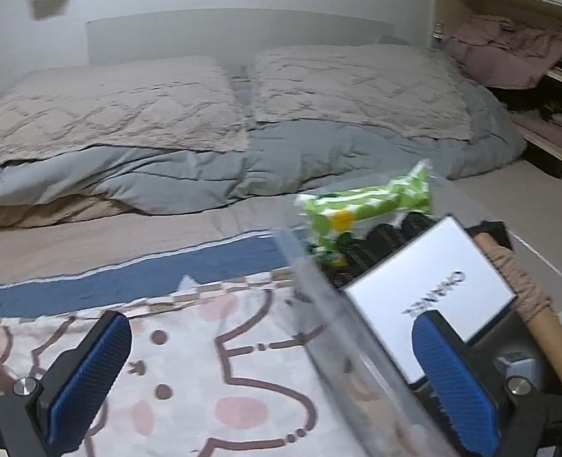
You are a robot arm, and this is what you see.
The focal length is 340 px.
Report the depth value at the cartoon-print blanket at 184,419. No need to be exact.
340 mm
Which of the two, the spot at 22,145 or the spot at 446,175, is further from the camera?
the spot at 446,175
Does the camera see the spot at 283,322 from a shorter distance than the spot at 254,444?
no
So how far away from us is the spot at 354,414 in this picture? No need to be exact.
330 mm
Depth reading at the spot at 389,120? No need to be exact.
855 mm
